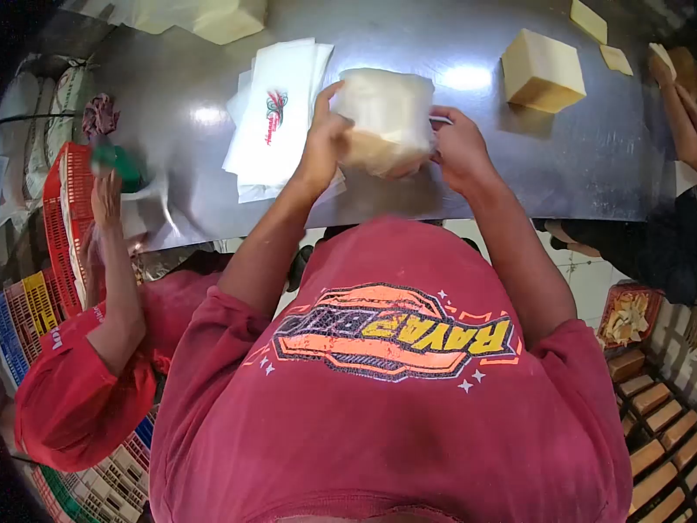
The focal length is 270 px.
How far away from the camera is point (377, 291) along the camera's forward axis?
0.740ft

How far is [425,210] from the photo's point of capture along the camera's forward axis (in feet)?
1.560

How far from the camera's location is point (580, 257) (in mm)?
1112

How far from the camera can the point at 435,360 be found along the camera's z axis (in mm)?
177

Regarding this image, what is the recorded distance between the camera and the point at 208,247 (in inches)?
54.78

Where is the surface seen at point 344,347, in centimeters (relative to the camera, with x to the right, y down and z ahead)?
(-0.4, 6.0, 18.2)

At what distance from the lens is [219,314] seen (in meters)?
0.278

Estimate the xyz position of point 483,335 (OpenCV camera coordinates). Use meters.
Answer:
(0.106, 0.059, 0.188)

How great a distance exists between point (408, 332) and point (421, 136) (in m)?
0.246

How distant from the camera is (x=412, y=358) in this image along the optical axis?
0.180 meters

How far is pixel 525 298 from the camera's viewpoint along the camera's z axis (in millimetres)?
241

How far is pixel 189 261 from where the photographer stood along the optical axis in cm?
82.6

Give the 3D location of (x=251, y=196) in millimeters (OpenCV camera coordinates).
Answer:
(-191, -126, 490)
